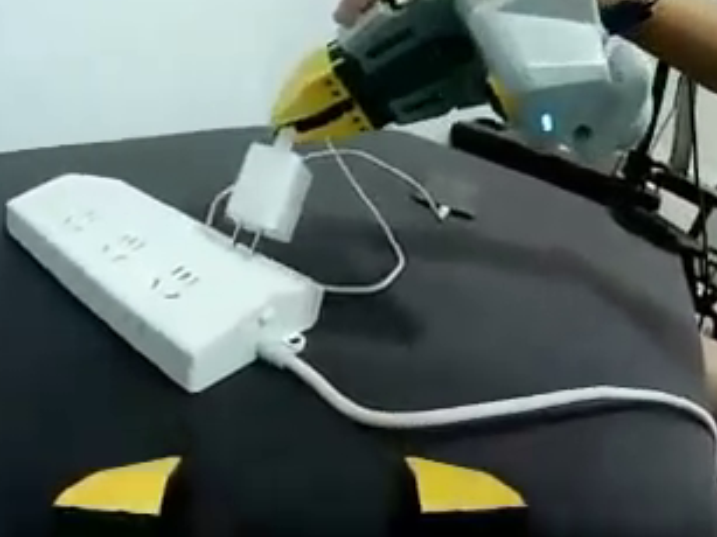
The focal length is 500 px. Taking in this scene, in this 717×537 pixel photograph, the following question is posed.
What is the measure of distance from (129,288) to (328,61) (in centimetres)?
15.6

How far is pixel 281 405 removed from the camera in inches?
8.82

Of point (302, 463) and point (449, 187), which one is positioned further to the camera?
point (449, 187)

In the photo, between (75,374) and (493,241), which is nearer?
(75,374)

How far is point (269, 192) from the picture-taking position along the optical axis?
0.269 meters

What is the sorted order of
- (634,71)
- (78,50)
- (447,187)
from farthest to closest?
(447,187) > (78,50) > (634,71)

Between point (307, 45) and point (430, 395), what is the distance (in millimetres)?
716

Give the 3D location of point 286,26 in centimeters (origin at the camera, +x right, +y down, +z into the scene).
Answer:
(-10.9, -39.4, 73.5)

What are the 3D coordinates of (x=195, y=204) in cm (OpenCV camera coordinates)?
(-14.3, -5.7, 41.7)

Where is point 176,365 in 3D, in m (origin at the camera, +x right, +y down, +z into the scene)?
(-0.081, 0.045, 0.210)

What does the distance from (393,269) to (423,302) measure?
0.159ft

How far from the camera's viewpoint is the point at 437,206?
57.4cm

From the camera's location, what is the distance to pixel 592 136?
0.209 metres

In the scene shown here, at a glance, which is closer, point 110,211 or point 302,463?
point 302,463

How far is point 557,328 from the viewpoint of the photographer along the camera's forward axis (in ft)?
1.186

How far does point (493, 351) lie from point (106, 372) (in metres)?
0.231

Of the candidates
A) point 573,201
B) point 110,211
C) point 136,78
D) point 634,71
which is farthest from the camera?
point 573,201

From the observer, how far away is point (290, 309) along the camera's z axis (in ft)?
0.853

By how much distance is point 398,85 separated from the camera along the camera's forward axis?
0.256m

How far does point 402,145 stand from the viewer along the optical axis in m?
0.866

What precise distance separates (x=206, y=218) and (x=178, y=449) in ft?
0.816

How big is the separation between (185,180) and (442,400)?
34.5 centimetres

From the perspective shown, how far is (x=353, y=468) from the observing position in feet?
0.654
